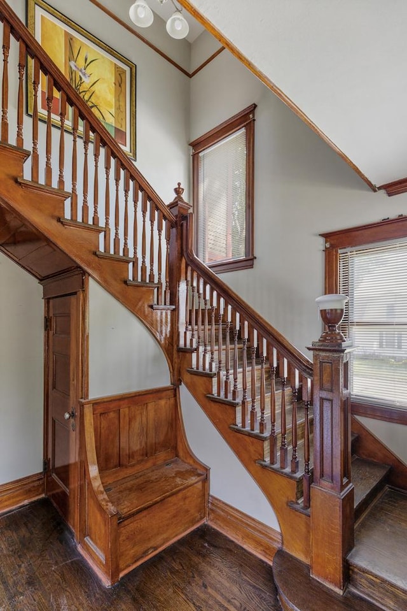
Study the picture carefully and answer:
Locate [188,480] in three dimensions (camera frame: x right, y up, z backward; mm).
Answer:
(-113, -1322, -2348)

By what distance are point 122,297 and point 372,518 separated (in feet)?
7.45

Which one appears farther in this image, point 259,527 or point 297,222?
point 297,222

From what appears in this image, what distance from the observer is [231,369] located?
2.69m

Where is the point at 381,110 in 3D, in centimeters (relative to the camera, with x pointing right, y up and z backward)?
(96, 104, -166)

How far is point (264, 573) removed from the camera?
1923 mm

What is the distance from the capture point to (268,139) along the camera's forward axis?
3410 millimetres

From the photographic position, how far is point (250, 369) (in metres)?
2.78

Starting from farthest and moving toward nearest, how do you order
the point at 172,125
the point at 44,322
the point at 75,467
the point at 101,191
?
the point at 172,125 → the point at 101,191 → the point at 44,322 → the point at 75,467

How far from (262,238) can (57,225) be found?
2.15 m

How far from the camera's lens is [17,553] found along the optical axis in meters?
2.10

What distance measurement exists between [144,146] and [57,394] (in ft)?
10.2

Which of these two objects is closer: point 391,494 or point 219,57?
point 391,494

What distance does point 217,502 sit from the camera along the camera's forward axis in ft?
7.80

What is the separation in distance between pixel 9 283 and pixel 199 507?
2.43 m

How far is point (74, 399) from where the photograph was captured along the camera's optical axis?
2246 millimetres

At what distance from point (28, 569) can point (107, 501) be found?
67 cm

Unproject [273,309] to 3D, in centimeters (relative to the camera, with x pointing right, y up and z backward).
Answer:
(73, -4, -326)

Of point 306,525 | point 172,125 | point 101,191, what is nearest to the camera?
point 306,525

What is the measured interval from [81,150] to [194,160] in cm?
162

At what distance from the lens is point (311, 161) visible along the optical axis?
3.00 meters

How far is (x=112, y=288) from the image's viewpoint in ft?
7.52

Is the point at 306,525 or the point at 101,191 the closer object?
the point at 306,525
